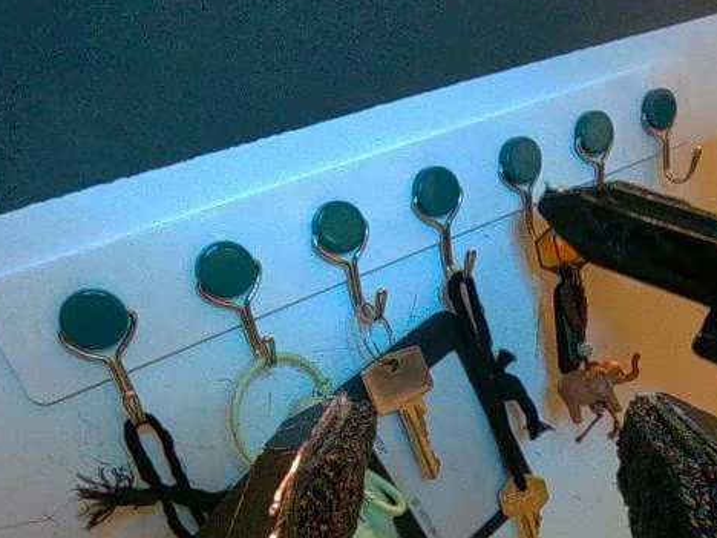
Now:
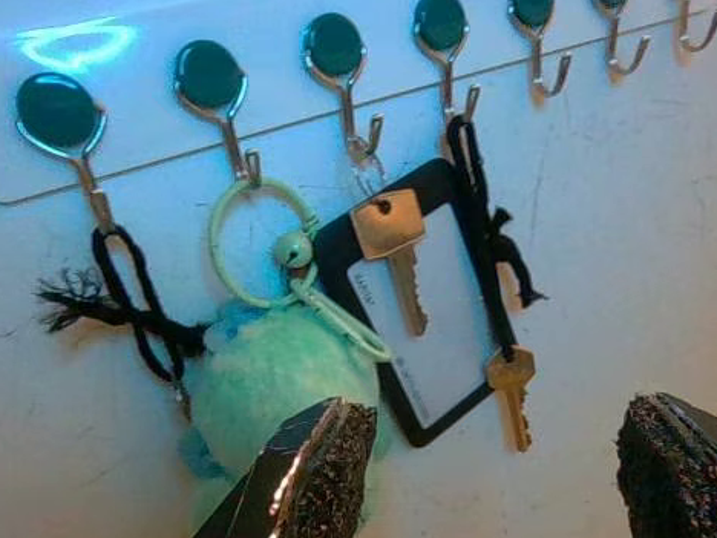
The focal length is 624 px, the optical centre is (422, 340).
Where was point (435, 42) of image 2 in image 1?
[433, 209]
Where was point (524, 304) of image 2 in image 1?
[532, 435]
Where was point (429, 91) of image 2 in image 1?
[430, 252]
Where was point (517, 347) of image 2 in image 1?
[528, 475]
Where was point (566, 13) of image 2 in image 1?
[553, 166]
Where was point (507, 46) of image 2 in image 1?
[500, 203]
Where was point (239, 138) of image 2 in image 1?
[256, 318]
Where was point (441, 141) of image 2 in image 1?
[444, 296]
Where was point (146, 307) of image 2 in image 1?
[174, 482]
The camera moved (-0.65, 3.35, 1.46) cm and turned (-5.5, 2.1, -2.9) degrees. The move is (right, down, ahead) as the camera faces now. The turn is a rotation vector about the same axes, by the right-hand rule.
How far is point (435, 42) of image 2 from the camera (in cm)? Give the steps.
Match in image 1: (433, 209)
Lens distortion: small
With the camera's turn undone = (433, 209) rotated by (5.5, -2.1, 2.9) degrees = (418, 145)
Parallax in y = 145 - 42 = 103 px
Pixels from centre = 145 - 340 = -195 px
Depth = (focal length * move down - pixels from centre * move ahead) / parallax = (624 * 3.35 - (-195) * 1.46) / 103 = (2090.4 - (-284.7)) / 103 = 2375.1 / 103 = 23.1 cm
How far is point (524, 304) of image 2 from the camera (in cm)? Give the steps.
Match in image 1: (532, 435)
Lens distortion: small
With the camera's turn undone = (532, 435) rotated by (5.5, -2.1, 2.9) degrees = (504, 379)
Parallax in y = 379 - 304 = 75 px
Pixels from centre = 379 - 340 = 39 px
Depth = (focal length * move down - pixels from centre * move ahead) / parallax = (624 * 3.35 - 39 * 1.46) / 75 = (2090.4 - 56.94) / 75 = 2033.46 / 75 = 27.1 cm
